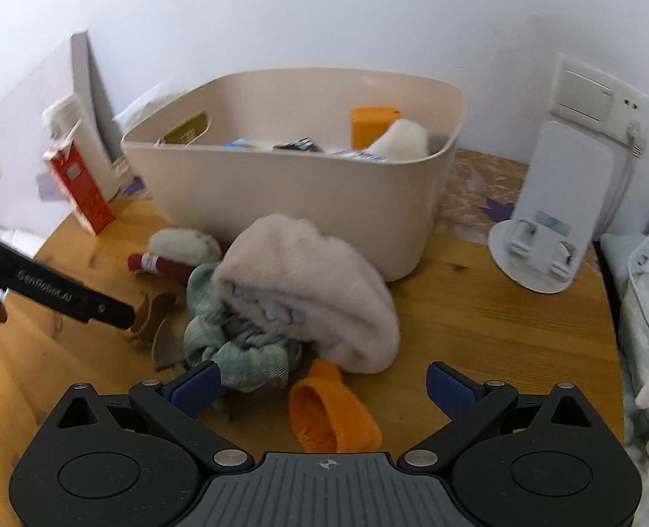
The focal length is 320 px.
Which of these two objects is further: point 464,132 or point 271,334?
point 464,132

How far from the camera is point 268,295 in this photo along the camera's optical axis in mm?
183

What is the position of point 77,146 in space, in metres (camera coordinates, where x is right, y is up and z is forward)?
(-0.312, 0.158, 0.314)

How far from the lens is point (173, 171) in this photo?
9.33 inches

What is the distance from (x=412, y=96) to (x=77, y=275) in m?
0.438

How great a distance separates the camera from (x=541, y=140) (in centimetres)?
20.2

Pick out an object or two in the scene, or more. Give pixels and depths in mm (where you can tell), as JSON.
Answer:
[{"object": "orange knitted cuff", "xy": [330, 414], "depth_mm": 170}, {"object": "crumpled green-grey fabric", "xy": [235, 336]}, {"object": "white phone stand", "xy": [555, 211], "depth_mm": 204}]

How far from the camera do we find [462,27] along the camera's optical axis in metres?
0.296

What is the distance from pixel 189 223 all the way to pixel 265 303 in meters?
0.149

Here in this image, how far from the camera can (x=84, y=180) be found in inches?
13.03

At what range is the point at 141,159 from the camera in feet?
0.818

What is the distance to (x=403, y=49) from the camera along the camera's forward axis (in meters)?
0.346

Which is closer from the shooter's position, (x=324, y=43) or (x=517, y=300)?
(x=517, y=300)

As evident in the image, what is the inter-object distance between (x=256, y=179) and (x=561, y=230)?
8.81 inches

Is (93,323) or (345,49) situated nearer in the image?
(93,323)

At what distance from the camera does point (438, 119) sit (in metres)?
0.295

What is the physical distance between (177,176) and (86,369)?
0.199 m

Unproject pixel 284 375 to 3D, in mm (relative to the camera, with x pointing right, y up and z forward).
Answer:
(-23, -65, 183)
